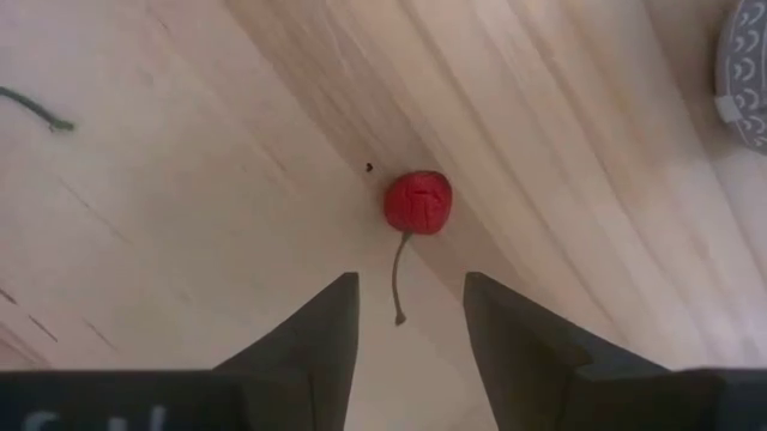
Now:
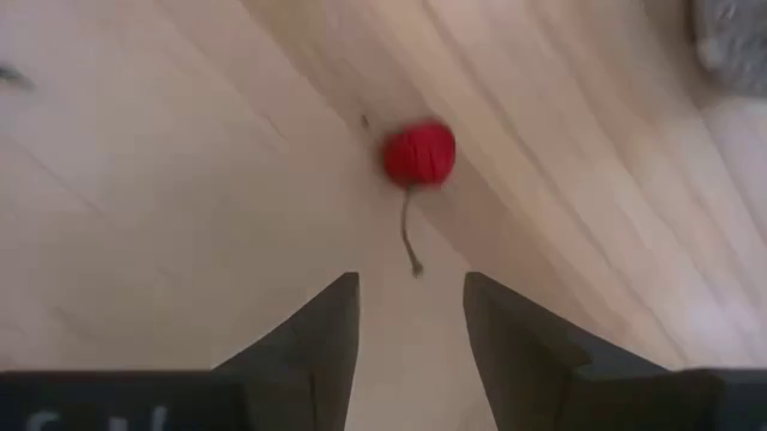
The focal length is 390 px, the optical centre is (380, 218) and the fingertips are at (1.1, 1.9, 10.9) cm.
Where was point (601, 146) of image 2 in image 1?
[601, 192]
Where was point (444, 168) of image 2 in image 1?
[437, 220]
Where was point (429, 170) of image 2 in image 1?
[423, 222]
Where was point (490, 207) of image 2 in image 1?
[483, 249]
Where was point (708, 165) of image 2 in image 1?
[713, 211]
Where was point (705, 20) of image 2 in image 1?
[725, 78]
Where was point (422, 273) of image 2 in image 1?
[404, 323]
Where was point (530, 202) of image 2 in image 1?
[522, 244]
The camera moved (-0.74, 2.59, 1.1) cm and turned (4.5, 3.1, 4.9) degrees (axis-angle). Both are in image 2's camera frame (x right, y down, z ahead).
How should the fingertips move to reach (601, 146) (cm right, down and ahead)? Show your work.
In image 1: (601, 192)
Lens distortion: small
Corrected for the turn = (601, 192) rotated by (-4.5, -3.1, -4.9) degrees = (572, 206)
Disparity in y = 206 - 146 = 60 px
Pixels from centre = 206 - 218 = -12 px
Depth = (focal length * move down - pixels from centre * move ahead) / disparity = (390 * 2.59 - (-12) * 1.1) / 60 = (1010.1 - (-13.2)) / 60 = 1023.3 / 60 = 17.1 cm
Right of the camera = (x - centre x) * depth / focal length = (601 - 380) * 17.1 / 390 = 9.7 cm
Down from the camera = (y - centre y) * depth / focal length = (146 - 218) * 17.1 / 390 = -3.2 cm
From the fingertips = (right, down, depth) - fingertips = (9.7, -3.2, 17.1) - (1.1, 1.9, 10.9) = (8.6, -5.1, 6.2) cm
Between the fingers? no
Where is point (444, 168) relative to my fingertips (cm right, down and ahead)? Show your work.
In image 1: (437, 220)
Lens distortion: small
Corrected for the turn = (437, 220) rotated by (-4.5, -3.1, -4.9) degrees = (417, 247)
Disparity in y = 247 - 168 = 79 px
Pixels from centre = 247 - 218 = 29 px
Depth = (focal length * move down - pixels from centre * move ahead) / disparity = (390 * 2.59 - 29 * 1.1) / 79 = (1010.1 - 31.9) / 79 = 978.2 / 79 = 12.4 cm
Right of the camera = (x - centre x) * depth / focal length = (444 - 380) * 12.4 / 390 = 2.0 cm
Down from the camera = (y - centre y) * depth / focal length = (168 - 218) * 12.4 / 390 = -1.6 cm
From the fingertips = (right, down, depth) - fingertips = (2.0, -1.6, 12.4) - (1.1, 1.9, 10.9) = (0.9, -3.5, 1.5) cm
Between the fingers? no
